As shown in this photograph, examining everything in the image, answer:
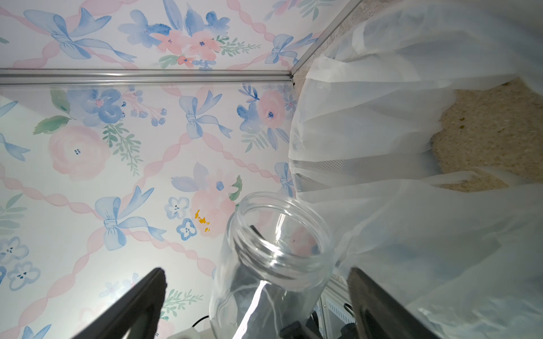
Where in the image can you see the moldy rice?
(493, 131)

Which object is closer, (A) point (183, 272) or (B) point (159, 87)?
(A) point (183, 272)

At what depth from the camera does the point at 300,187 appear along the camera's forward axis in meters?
0.283

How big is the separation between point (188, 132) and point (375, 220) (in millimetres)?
598

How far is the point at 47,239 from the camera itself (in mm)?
498

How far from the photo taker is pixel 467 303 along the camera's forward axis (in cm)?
11.9

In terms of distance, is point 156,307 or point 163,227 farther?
point 163,227

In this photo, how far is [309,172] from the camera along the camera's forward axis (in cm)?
27.7

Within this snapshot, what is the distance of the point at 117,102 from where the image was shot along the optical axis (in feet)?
1.938

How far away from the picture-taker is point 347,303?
59.0 centimetres

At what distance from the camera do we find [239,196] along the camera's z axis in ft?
2.253

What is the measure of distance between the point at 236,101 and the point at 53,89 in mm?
534

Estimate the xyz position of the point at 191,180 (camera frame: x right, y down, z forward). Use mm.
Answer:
(-227, 35, 638)

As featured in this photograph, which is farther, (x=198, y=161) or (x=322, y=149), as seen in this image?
(x=198, y=161)

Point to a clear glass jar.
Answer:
[275, 249]

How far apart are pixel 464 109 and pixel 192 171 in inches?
25.44

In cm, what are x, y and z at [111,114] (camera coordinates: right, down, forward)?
(-45.2, -15.8, 58.2)

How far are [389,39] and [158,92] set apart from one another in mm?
669

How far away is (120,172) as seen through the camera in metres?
0.571
